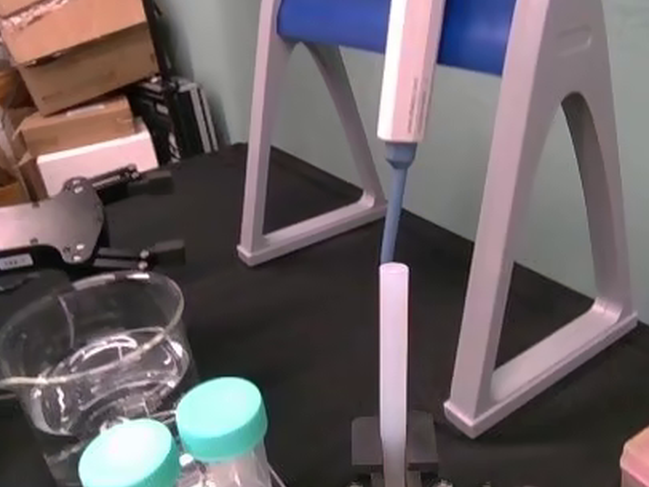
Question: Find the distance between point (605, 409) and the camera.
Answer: 14.9 inches

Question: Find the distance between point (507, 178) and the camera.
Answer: 12.7 inches

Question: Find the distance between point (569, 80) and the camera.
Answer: 12.4 inches

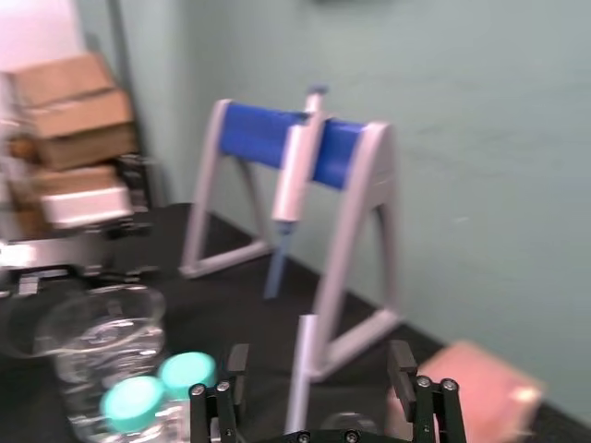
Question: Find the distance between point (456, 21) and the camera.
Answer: 23.5 inches

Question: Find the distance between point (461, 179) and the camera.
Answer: 26.0 inches

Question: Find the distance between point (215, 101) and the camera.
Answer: 47.2 inches

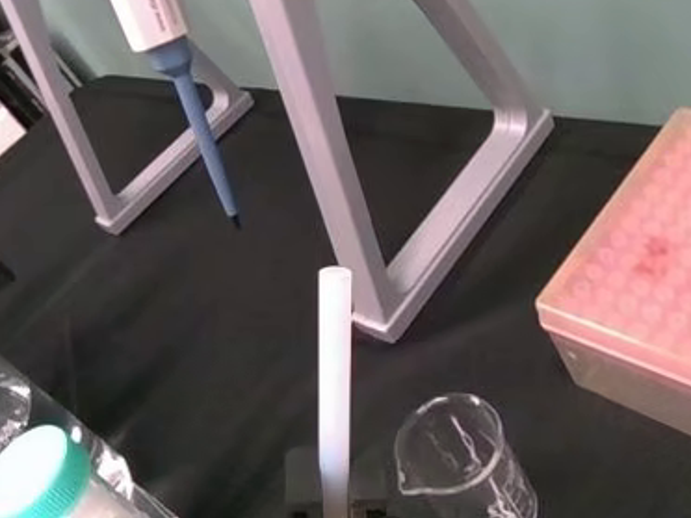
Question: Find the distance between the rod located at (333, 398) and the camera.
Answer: 6.3 inches

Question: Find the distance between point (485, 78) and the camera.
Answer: 15.3 inches

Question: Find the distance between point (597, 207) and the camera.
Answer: 14.4 inches

